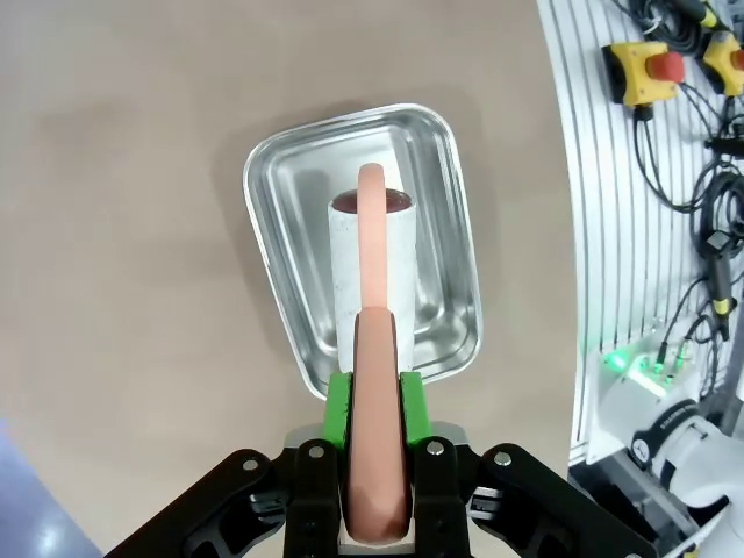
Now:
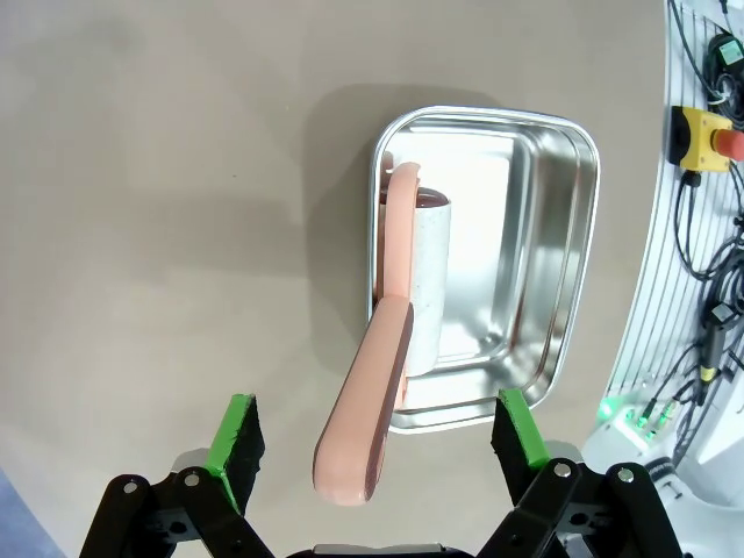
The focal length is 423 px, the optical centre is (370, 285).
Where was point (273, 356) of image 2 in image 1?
[237, 358]
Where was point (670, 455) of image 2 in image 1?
[693, 396]
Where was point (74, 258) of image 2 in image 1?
[72, 309]
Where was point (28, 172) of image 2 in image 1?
[25, 252]
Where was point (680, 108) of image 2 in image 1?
[610, 47]
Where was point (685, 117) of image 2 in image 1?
[615, 55]
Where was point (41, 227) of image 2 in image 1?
[43, 290]
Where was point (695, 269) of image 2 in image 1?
[677, 202]
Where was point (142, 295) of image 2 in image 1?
[126, 328]
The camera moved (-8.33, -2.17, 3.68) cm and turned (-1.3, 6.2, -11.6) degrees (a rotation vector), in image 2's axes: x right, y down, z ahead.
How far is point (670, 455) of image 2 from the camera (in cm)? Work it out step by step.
Match in image 1: (693, 396)
Lens distortion: too large to triangulate
Estimated depth ≈ 51.8 cm
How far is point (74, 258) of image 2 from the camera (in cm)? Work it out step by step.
Match in image 1: (72, 309)
Lens distortion: too large to triangulate
Estimated depth ≈ 21.4 cm
